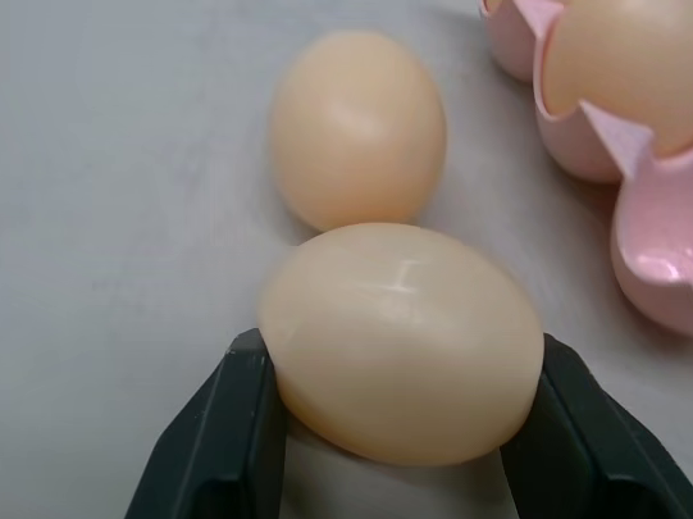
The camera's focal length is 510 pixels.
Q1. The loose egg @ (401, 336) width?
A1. Roughly 4.6 cm.

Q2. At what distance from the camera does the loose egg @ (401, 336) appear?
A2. Roughly 7.3 cm.

